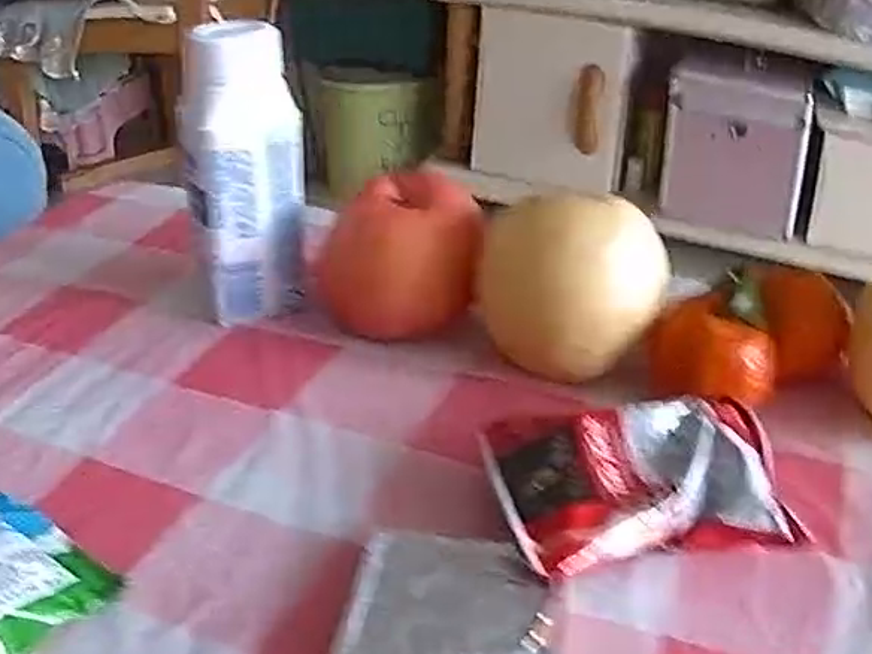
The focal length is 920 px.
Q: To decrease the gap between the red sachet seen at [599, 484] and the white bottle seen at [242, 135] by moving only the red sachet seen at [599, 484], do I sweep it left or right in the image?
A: left
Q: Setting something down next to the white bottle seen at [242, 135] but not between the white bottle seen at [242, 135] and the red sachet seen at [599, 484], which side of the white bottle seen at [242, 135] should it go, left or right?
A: left
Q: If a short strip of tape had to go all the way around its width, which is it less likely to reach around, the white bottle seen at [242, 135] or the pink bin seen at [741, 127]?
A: the pink bin
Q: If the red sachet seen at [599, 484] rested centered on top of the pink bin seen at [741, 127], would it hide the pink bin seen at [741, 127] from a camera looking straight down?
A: no
